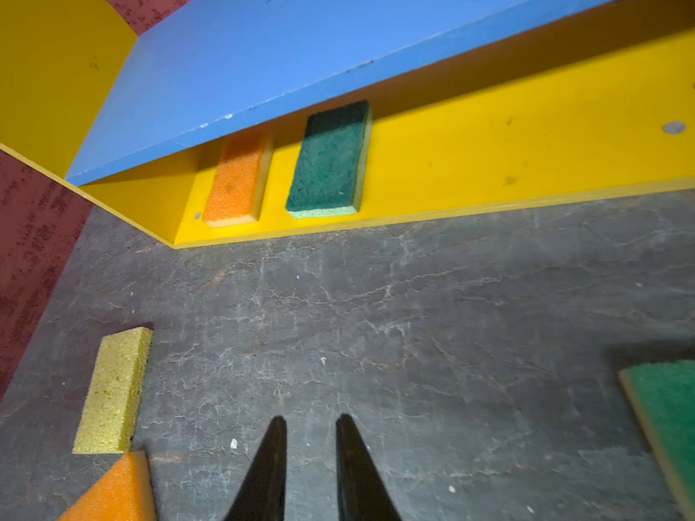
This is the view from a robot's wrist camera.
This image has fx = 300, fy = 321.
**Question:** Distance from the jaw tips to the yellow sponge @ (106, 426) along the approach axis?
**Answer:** about 14.9 centimeters

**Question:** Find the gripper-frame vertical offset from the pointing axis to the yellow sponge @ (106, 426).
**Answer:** down by 19.9 centimeters

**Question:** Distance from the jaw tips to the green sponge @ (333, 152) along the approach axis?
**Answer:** about 24.5 centimeters

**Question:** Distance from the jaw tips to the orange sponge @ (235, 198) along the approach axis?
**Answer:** about 26.9 centimeters

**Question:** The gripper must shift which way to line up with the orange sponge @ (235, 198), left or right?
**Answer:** left

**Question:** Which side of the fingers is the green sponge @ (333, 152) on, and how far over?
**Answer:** right by 3.1 centimeters

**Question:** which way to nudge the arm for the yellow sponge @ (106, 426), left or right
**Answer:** left

